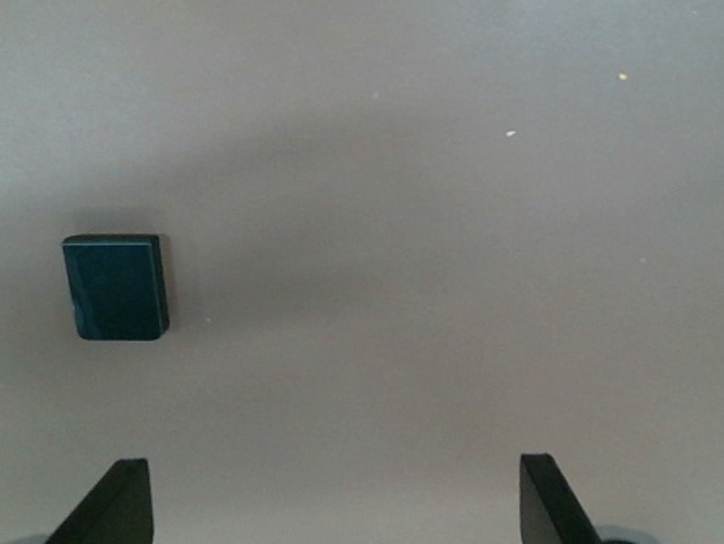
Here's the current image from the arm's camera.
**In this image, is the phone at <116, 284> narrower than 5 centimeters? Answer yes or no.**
no

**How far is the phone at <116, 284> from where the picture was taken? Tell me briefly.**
The distance from the camera to the phone at <116, 284> is 483 millimeters.

